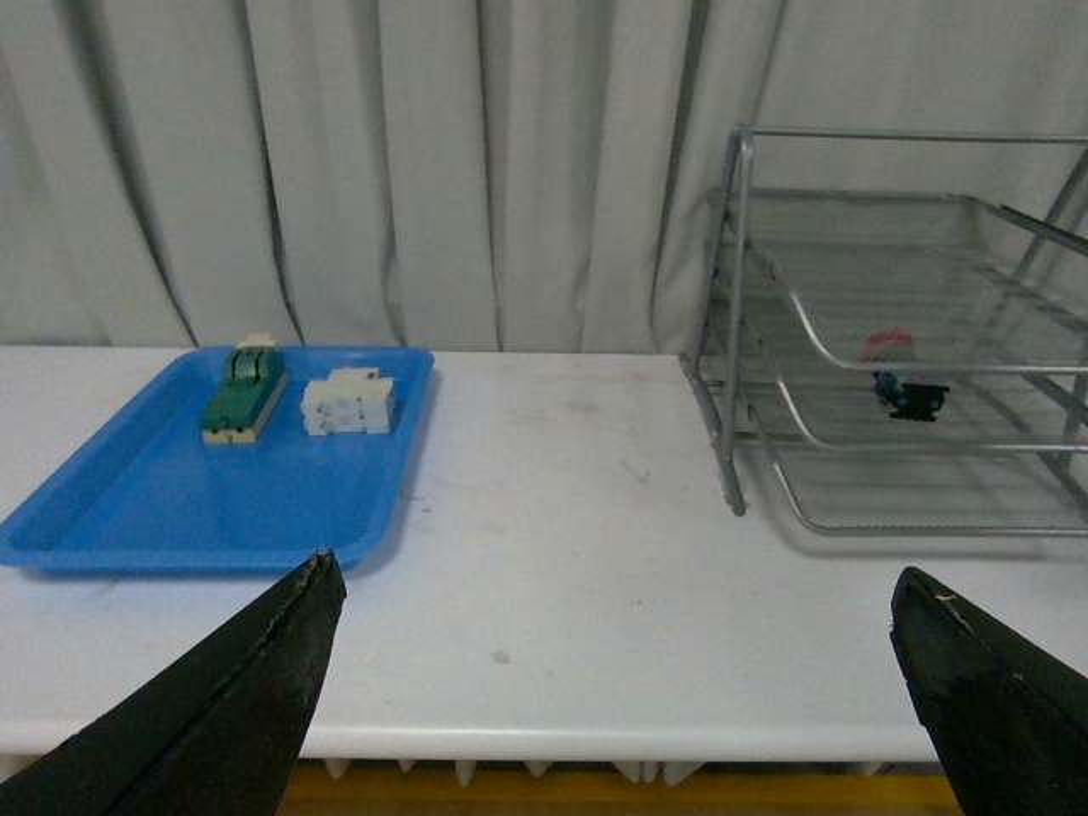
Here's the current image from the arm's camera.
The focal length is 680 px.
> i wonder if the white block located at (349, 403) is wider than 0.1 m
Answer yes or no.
No
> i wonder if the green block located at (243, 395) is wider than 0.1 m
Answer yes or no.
No
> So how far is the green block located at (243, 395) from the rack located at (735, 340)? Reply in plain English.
I get 0.439 m.
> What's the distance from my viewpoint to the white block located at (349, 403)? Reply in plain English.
The camera is 0.607 m from the white block located at (349, 403).
